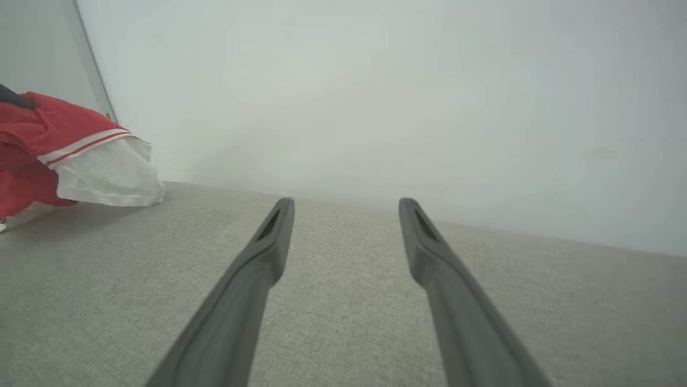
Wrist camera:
What is the distance between the camera and the pale wall at x=376, y=97?

48.9 cm.

How far does the camera sit from the garment at x=65, y=156?

31.8 cm.

Give me the depth of the point at x=445, y=290.

7.0 cm.

For my depth test, please say which of the point at x=315, y=97 and the point at x=384, y=246 is the farther object.

The point at x=315, y=97.

What's the 3D distance the pale wall at x=376, y=97 to the garment at x=65, y=156?

47.2 cm.

How far does the camera sit from the point at x=134, y=288?

24.2 cm.

